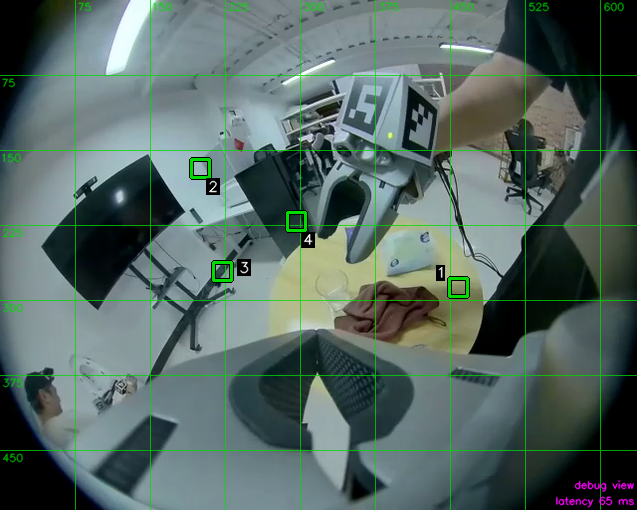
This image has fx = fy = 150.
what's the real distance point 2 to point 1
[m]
roughly 4.15 metres
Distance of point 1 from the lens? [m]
roughly 0.41 metres
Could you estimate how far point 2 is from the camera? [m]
roughly 2.45 metres
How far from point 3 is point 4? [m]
roughly 2.56 metres
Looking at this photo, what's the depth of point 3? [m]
roughly 2.97 metres
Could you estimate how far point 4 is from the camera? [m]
roughly 1.47 metres
